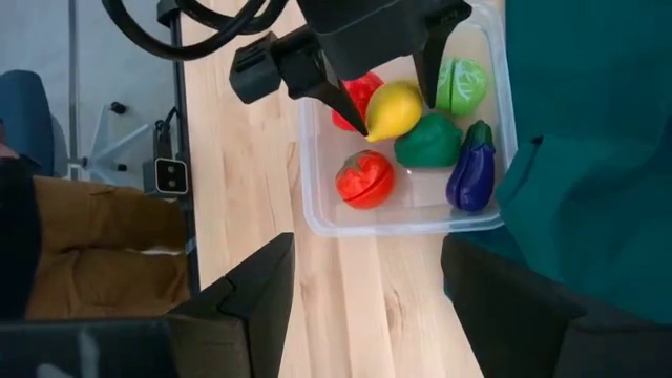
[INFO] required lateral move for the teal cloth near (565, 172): right
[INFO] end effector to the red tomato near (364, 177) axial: 18.6 centimetres
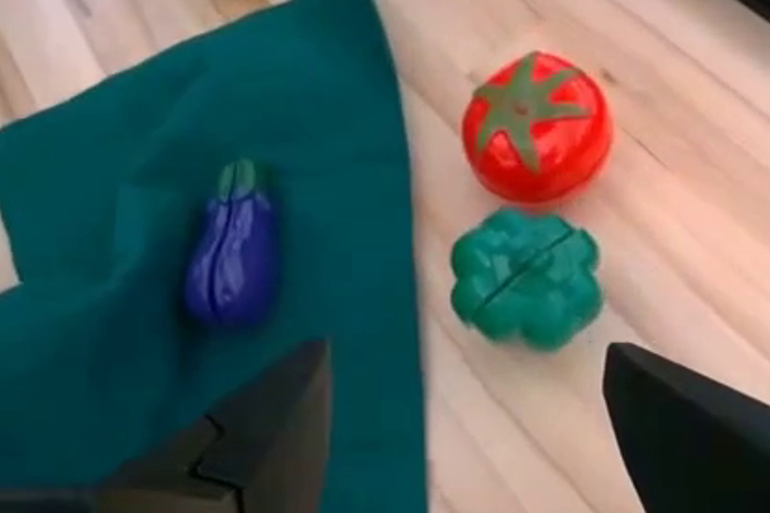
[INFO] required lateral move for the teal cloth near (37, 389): left
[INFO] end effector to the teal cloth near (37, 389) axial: 7.2 centimetres
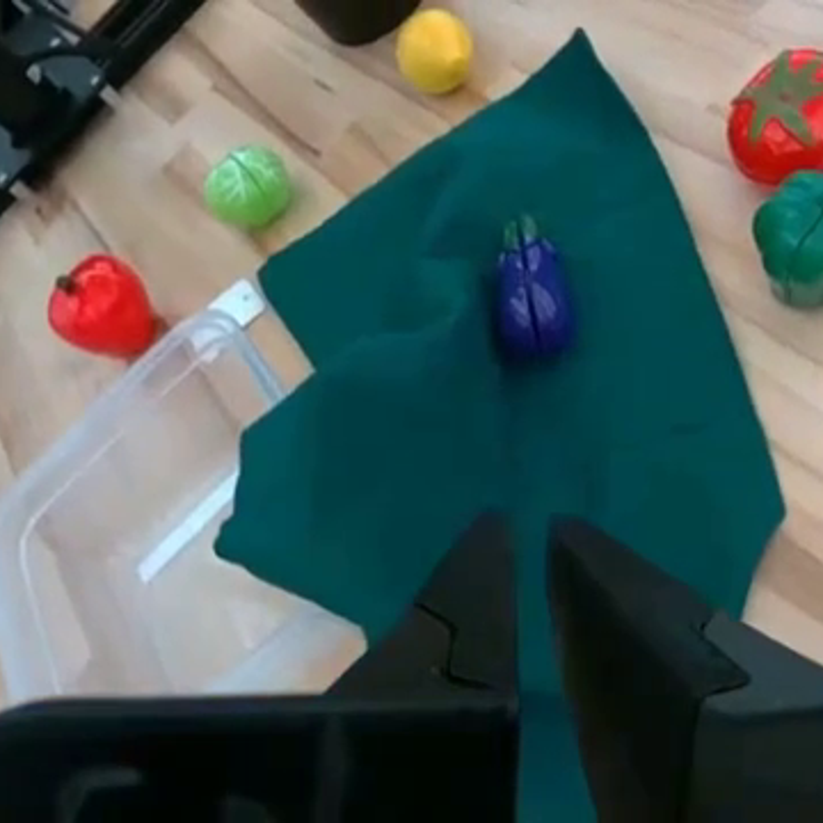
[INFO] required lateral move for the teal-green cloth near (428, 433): left
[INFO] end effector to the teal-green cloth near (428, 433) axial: 17.0 centimetres
